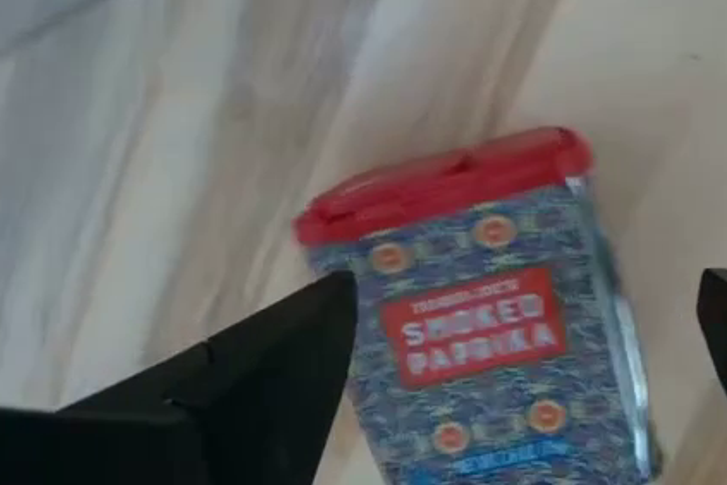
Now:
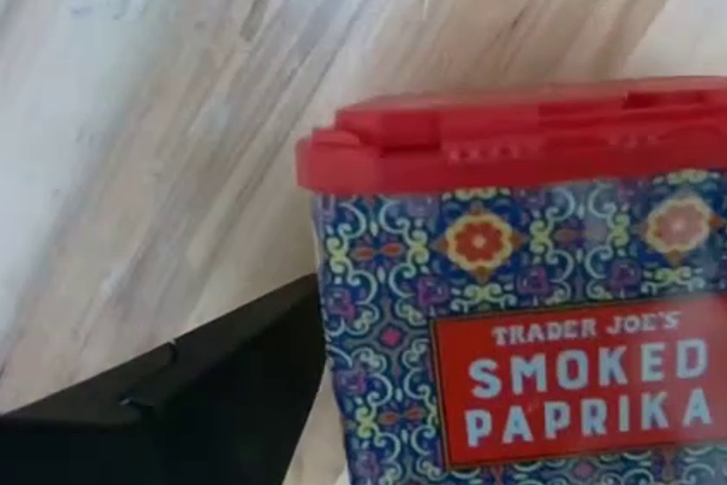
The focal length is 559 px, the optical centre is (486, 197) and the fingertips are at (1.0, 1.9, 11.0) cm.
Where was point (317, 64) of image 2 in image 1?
[306, 165]
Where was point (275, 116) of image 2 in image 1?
[286, 197]
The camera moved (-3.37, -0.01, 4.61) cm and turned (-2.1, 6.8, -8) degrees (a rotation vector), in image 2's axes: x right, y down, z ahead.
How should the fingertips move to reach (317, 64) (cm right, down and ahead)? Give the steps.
Match in image 1: (306, 165)
Lens distortion: small
Without the rotation = (306, 165) rotated by (2.1, -6.8, 8) degrees = (237, 112)
Parallax in x = 237 - 317 = -80 px
Pixels from centre = 237 - 486 = -249 px
Depth = (focal length · move right - pixels from centre · move ahead) / parallax = (559 · (-3.37) - (-249) · 4.61) / (-80) = (-1883.83 - (-1147.89)) / (-80) = -735.94 / (-80) = 9.2 cm
Right of the camera = (x - centre x) · depth / focal length = (317 - 486) · 9.2 / 559 = -2.8 cm
Down from the camera = (y - centre y) · depth / focal length = (64 - 197) · 9.2 / 559 = -2.2 cm
Offset = (right, down, depth) - fingertips = (-2.8, -2.2, 9.2) - (1.0, 1.9, 11.0) = (-3.8, -4.1, -1.8) cm
Between the fingers? no
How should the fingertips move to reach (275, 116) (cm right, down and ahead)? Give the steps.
Match in image 1: (286, 197)
Lens distortion: small
Without the rotation = (286, 197) rotated by (2.1, -6.8, 8) degrees = (211, 142)
Parallax in x = 211 - 275 = -64 px
Pixels from centre = 211 - 486 = -275 px
Depth = (focal length · move right - pixels from centre · move ahead) / parallax = (559 · (-3.37) - (-275) · 4.61) / (-64) = (-1883.83 - (-1267.75)) / (-64) = -616.08 / (-64) = 9.6 cm
Right of the camera = (x - centre x) · depth / focal length = (275 - 486) · 9.6 / 559 = -3.6 cm
Down from the camera = (y - centre y) · depth / focal length = (116 - 197) · 9.6 / 559 = -1.4 cm
Offset = (right, down, depth) - fingertips = (-3.6, -1.4, 9.6) - (1.0, 1.9, 11.0) = (-4.6, -3.3, -1.4) cm
Between the fingers? no
